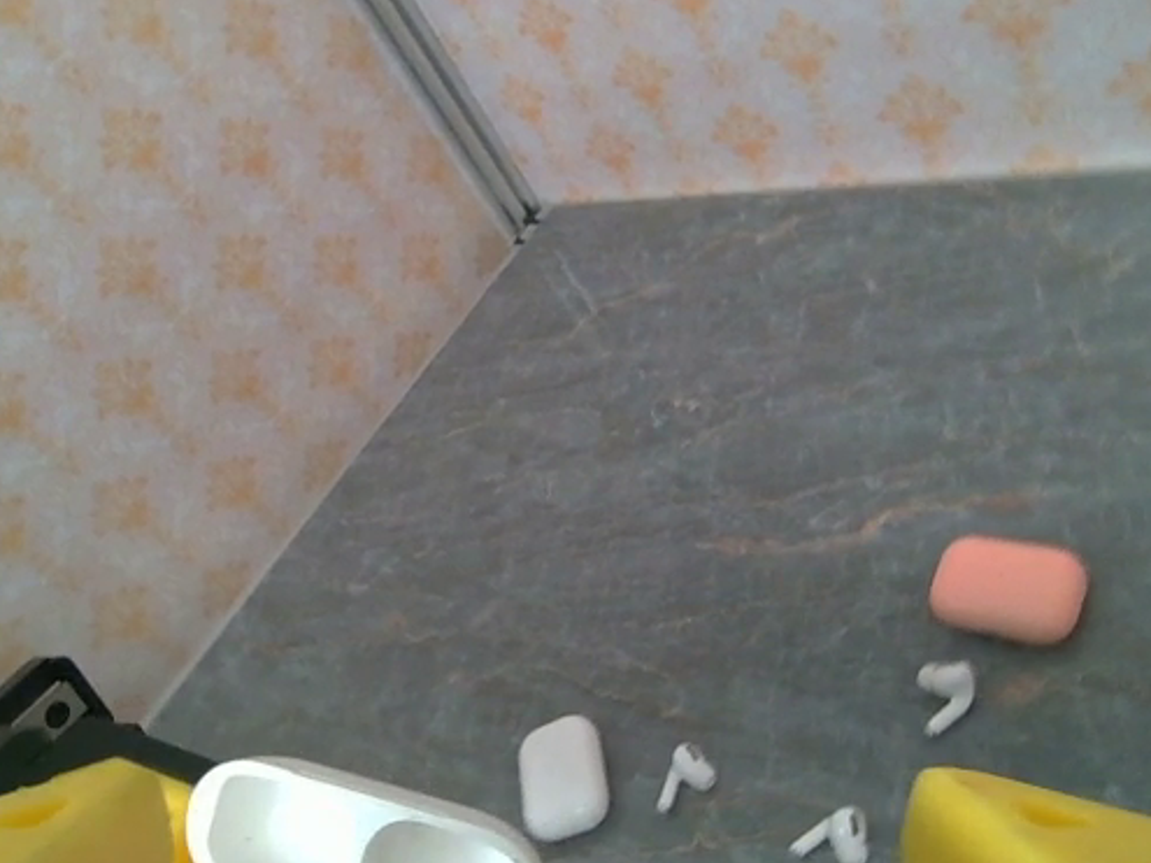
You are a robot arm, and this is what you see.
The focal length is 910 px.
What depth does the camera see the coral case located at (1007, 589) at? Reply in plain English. Its depth is about 390 millimetres.
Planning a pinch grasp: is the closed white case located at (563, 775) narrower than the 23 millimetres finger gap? No.
